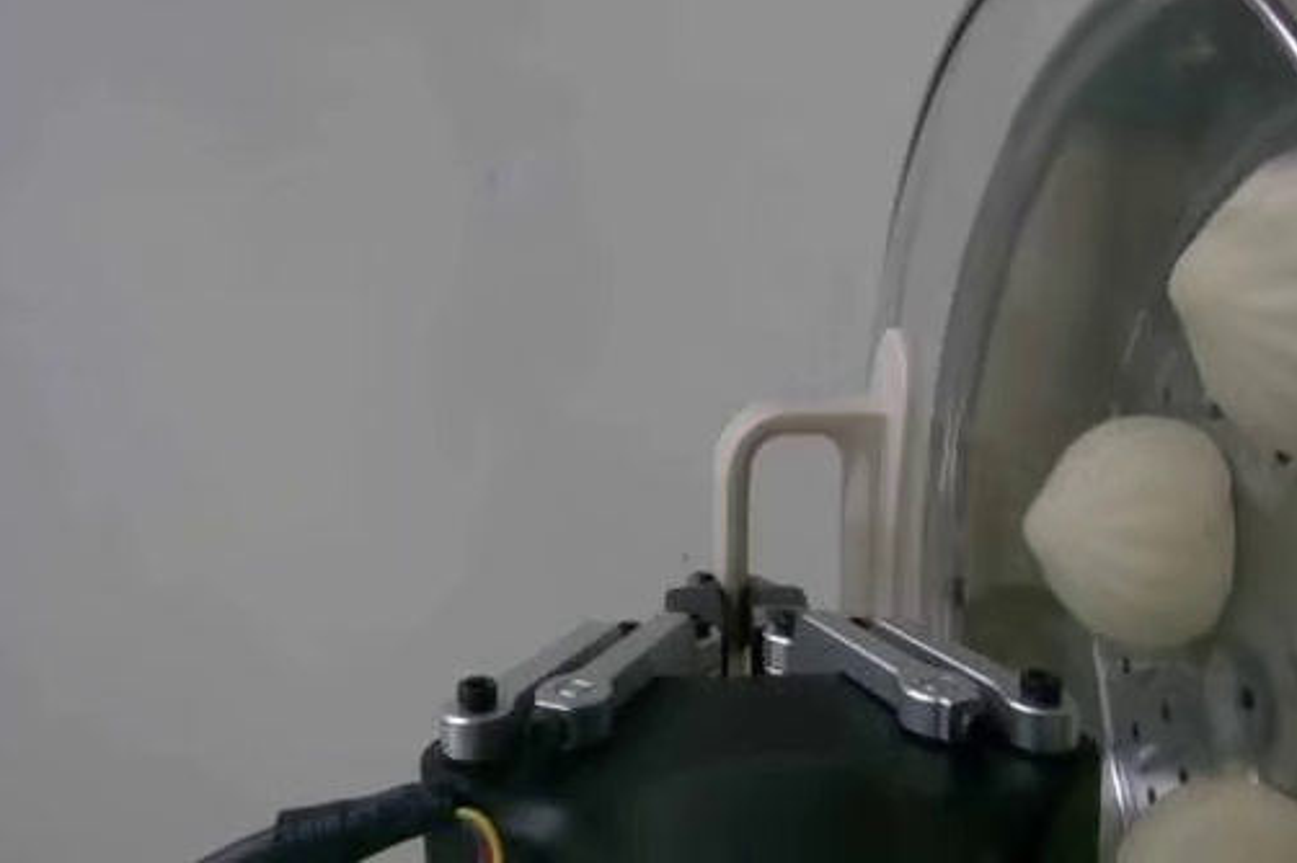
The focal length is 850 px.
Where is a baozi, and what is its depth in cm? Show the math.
Position in the image: (1130, 528)
Opposite edges: (1129, 417), (1129, 644)
Apparent size = 644 − 417 = 227 px
Physical size ≈ 7.5 cm
Distance from the camera = focal length × physical size / apparent size = 850 × 7.5 / 227 = 28.1 cm
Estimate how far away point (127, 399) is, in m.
0.541
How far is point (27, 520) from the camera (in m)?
0.549
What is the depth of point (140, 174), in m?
0.527
